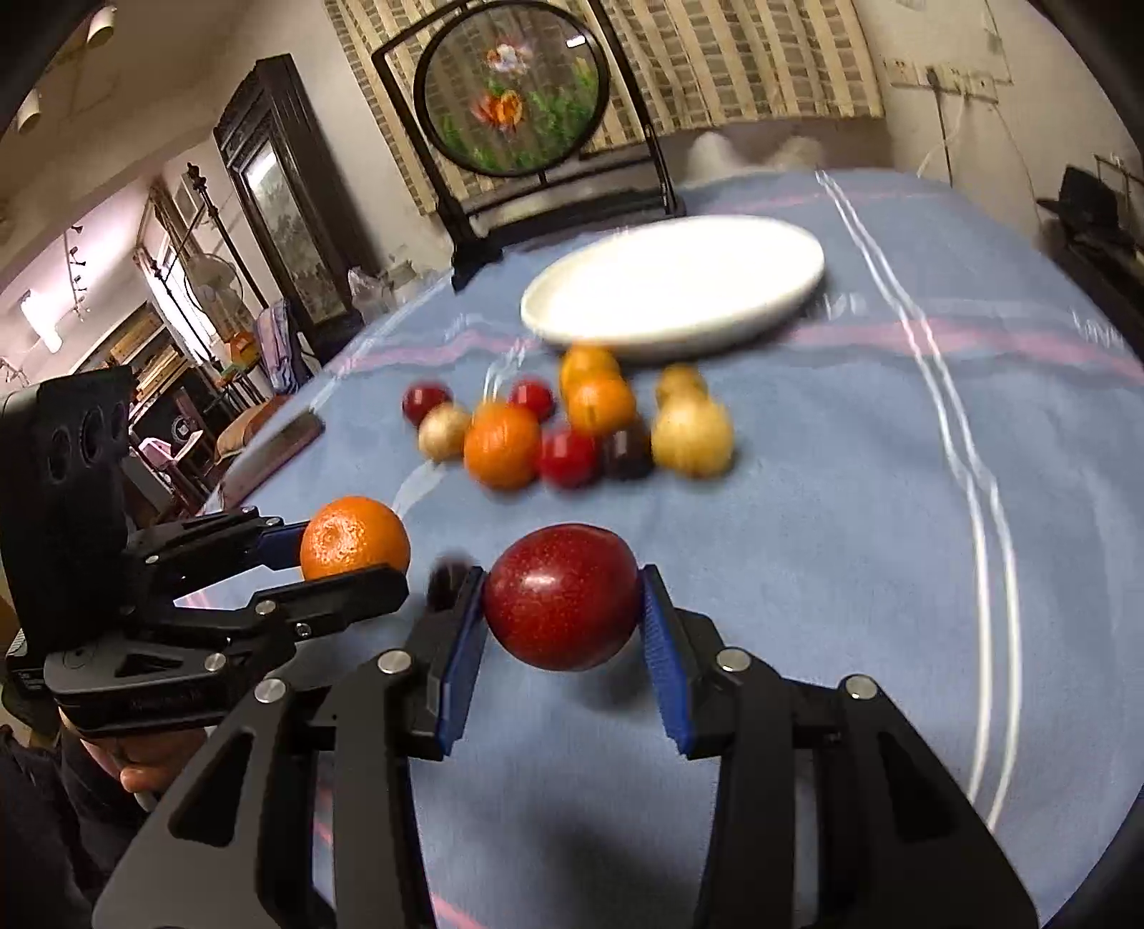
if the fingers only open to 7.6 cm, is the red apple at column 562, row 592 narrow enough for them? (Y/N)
Y

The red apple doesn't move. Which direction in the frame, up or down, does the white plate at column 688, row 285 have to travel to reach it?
down

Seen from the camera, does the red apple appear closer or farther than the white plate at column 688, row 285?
closer

